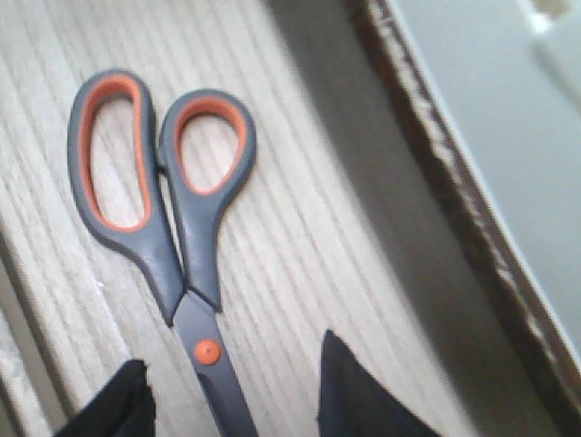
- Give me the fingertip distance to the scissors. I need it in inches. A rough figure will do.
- 4 in.
